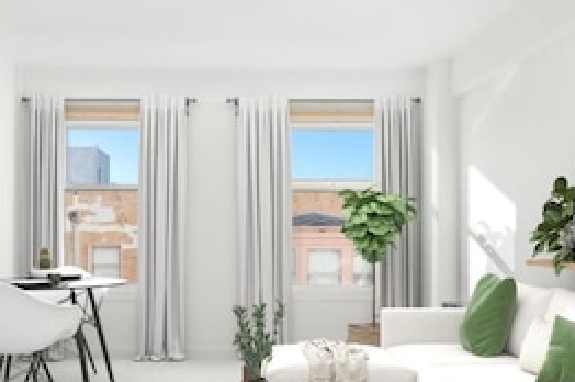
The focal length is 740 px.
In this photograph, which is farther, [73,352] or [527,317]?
[73,352]

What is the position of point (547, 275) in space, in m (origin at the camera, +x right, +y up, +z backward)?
(1.59, -0.53, -4.68)

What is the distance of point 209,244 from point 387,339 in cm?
235

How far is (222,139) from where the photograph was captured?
6.65 metres

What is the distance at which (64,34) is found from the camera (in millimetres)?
5425

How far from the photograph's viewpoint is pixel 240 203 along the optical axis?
257 inches

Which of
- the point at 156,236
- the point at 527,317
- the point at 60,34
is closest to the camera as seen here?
the point at 527,317

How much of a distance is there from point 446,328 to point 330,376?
1178 millimetres

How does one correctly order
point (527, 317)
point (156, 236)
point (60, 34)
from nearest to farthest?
point (527, 317)
point (60, 34)
point (156, 236)

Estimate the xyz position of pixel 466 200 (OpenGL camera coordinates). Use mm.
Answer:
(1431, -89, -6116)

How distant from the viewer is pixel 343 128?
692cm

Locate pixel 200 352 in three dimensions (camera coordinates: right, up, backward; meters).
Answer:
(-0.79, -1.45, -6.50)

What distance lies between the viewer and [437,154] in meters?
6.39

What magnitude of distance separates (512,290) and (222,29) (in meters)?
2.69

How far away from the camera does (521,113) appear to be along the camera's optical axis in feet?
16.5

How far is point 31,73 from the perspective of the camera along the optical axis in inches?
254

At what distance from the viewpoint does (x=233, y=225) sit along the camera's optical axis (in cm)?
660

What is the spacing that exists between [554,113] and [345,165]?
258 cm

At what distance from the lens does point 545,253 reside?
456cm

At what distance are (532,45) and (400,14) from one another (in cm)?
87

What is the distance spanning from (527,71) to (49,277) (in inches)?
135

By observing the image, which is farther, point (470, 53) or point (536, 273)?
point (470, 53)

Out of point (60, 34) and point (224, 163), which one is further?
point (224, 163)
